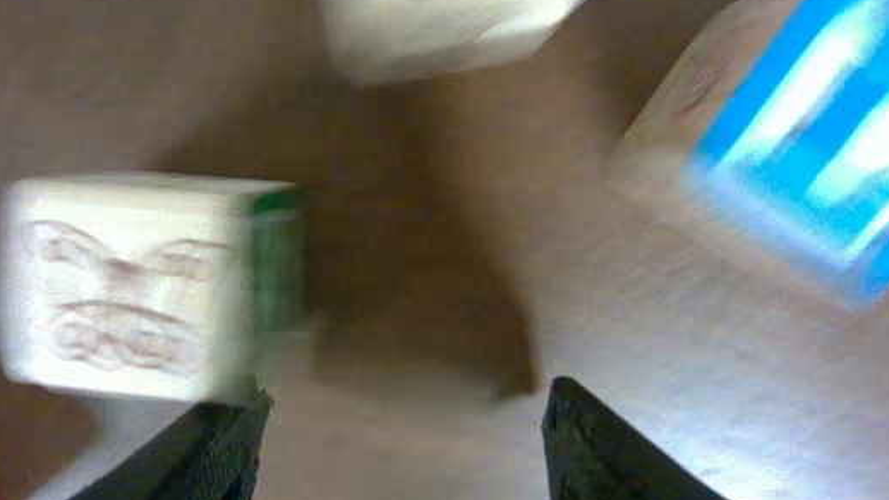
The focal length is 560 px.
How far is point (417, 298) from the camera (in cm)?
10.7
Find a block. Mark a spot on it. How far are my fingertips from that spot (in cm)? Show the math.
Where the fingertips would meet: pixel (398, 403), depth ≈ 9.5 cm
Block: pixel (155, 267), depth ≈ 7.9 cm
Ahead = object depth − fingertip depth = 7.9 − 9.5 = -1.6 cm
Right of the fingertips ≈ -3.5 cm
Down from the fingertips ≈ -2.5 cm
Total distance = √(ahead² + right² + down²) = √((-1.6)² + (-3.5)² + (-2.5)²) = 4.6 cm
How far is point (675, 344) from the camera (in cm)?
10.4
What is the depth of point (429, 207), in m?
0.10
